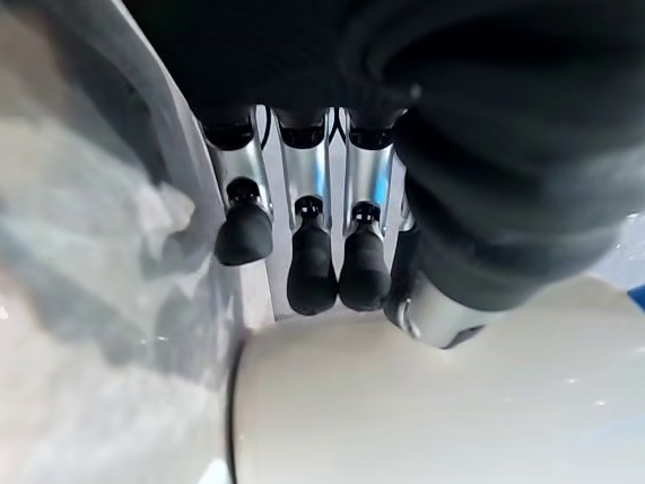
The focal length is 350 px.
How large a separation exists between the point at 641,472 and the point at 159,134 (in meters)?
0.218

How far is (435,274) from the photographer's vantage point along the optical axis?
91 millimetres

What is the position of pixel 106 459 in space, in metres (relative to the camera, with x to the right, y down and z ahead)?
(-0.048, 0.049, 0.080)

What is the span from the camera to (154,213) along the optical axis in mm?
112

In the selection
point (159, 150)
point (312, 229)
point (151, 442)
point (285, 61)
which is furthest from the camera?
point (312, 229)

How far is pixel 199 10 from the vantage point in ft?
0.192

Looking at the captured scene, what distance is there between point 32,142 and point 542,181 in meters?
0.090

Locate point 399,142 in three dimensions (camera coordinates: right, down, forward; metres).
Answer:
(0.016, -0.020, 0.071)

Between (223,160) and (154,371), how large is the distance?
0.070 metres

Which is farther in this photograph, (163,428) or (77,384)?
(163,428)

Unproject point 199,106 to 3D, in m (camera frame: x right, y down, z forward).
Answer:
(-0.028, -0.031, 0.085)

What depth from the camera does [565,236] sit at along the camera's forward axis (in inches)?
2.39

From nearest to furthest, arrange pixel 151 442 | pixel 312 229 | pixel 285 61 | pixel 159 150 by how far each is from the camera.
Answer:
pixel 285 61 → pixel 151 442 → pixel 159 150 → pixel 312 229

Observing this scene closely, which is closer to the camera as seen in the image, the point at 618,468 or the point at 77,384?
the point at 77,384

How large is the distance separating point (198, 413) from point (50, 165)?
90 mm

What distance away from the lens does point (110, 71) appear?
0.096 m

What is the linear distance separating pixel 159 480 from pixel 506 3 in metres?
0.128

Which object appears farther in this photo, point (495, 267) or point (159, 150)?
point (159, 150)

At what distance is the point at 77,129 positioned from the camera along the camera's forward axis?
0.269 ft

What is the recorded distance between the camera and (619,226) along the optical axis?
5.9cm

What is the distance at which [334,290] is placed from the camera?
136 mm

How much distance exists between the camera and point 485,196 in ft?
0.201

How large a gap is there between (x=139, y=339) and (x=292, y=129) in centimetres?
8.2
